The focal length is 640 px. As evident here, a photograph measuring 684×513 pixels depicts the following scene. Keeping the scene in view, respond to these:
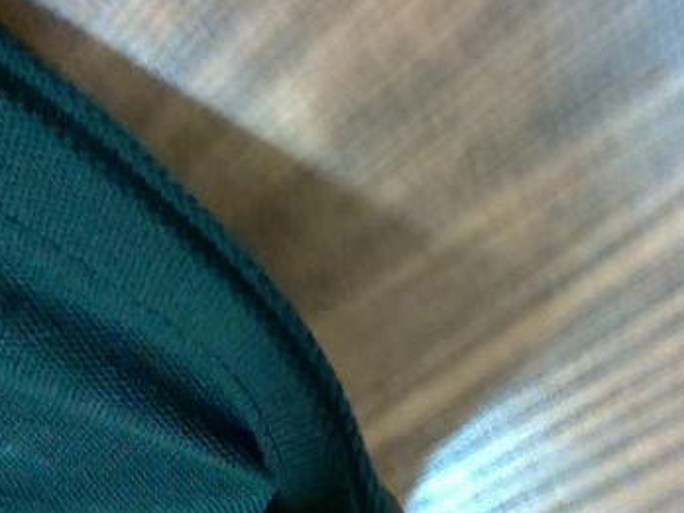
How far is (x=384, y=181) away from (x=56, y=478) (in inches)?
2.67

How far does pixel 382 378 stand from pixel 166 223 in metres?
0.033

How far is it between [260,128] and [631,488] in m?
0.071

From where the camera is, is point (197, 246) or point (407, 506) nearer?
point (197, 246)

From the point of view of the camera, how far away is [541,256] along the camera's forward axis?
72mm

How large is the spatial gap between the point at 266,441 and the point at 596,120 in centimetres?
5.5

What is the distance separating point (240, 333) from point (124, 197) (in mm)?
20

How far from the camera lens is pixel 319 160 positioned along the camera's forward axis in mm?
69

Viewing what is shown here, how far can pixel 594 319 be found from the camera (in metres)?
0.075

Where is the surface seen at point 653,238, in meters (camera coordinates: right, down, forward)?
(0.034, -0.002, 0.070)

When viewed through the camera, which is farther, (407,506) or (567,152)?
(407,506)

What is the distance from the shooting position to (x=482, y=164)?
0.221 ft

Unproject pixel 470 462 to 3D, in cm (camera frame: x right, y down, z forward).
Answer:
(1.8, 2.9, 8.8)

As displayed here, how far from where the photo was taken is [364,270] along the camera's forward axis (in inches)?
2.94

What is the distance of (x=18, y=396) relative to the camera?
0.086m

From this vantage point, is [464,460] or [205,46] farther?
[464,460]

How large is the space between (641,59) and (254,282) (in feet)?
0.151

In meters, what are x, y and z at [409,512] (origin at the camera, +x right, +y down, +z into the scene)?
(0.010, 0.038, 0.094)

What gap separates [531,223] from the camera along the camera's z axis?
7.0cm

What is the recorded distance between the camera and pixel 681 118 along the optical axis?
0.208 ft

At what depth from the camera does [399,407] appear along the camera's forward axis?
0.276 ft
